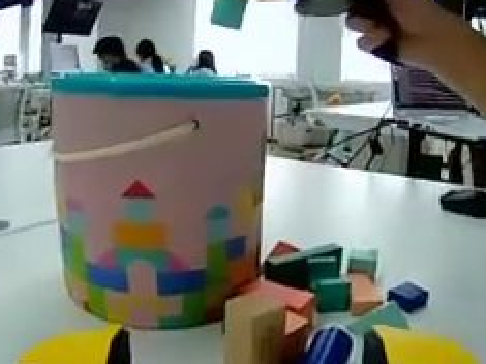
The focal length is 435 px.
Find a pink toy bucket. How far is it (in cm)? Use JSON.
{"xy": [154, 220], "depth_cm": 31.8}
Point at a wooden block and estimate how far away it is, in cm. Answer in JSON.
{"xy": [253, 335], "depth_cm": 25.9}
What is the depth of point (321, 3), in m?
0.343
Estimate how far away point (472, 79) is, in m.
0.343
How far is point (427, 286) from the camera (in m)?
0.410
